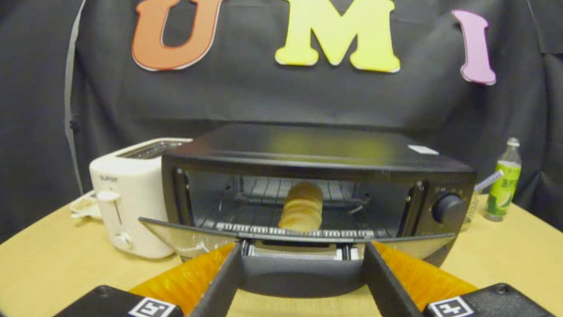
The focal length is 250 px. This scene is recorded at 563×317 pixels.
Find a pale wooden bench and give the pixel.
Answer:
[546, 264]

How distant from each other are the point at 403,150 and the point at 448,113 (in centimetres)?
47.3

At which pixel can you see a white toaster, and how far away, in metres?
[130, 198], 0.262 metres

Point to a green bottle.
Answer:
(504, 179)

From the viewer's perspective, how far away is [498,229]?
346mm

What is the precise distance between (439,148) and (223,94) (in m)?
0.619

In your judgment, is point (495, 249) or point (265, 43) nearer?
point (495, 249)

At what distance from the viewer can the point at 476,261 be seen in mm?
274

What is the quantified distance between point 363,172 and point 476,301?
160 millimetres

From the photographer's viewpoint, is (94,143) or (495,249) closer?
(495,249)

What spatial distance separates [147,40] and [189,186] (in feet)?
2.102

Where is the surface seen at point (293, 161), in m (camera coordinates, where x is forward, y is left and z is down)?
(0.213, -0.010, 0.003)

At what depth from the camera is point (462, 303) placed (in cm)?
5.8

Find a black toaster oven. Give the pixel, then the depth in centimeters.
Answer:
(314,179), 21.3 centimeters

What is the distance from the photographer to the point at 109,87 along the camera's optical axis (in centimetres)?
61.8

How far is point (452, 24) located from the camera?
0.561m

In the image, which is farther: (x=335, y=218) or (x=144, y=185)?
(x=335, y=218)

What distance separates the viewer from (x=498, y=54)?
0.555 meters

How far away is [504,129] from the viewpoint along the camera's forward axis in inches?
23.85

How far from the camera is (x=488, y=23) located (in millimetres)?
529

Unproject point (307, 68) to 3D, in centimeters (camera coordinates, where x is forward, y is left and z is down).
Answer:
(61.0, -6.2, -26.2)
